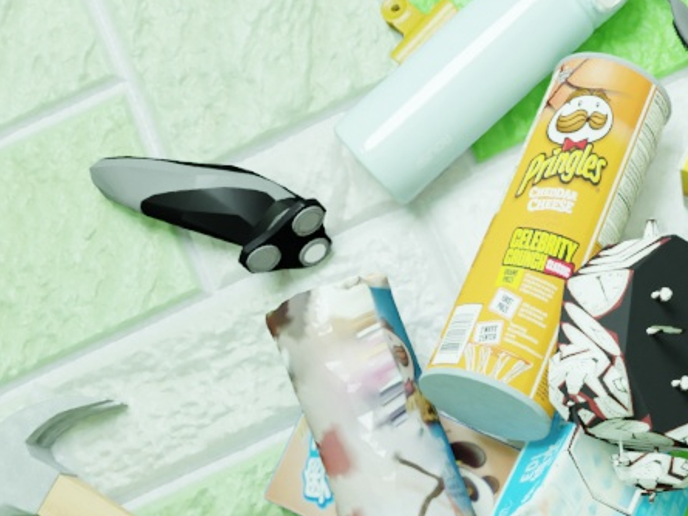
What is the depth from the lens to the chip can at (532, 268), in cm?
80.1
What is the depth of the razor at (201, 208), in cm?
87.2
